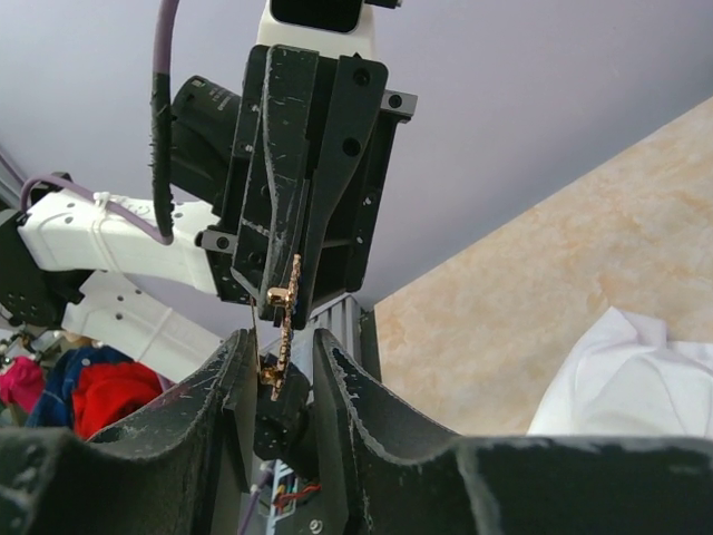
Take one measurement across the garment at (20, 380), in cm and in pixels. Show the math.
Physical size ≈ 28.2 cm
Opposite edges: (7, 404), (32, 361)
Apparent size = √((32 - 7)² + (404 - 361)²) = 50 px
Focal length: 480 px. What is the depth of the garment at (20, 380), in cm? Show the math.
Distance = focal length · physical size / apparent size = 480 · 28.2 / 50 = 270.7 cm
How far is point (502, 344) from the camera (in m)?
0.513
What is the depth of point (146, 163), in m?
0.717
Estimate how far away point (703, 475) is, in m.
0.032
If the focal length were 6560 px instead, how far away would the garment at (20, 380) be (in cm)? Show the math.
Distance = focal length · physical size / apparent size = 6560 · 28.2 / 50 = 3699.8 cm
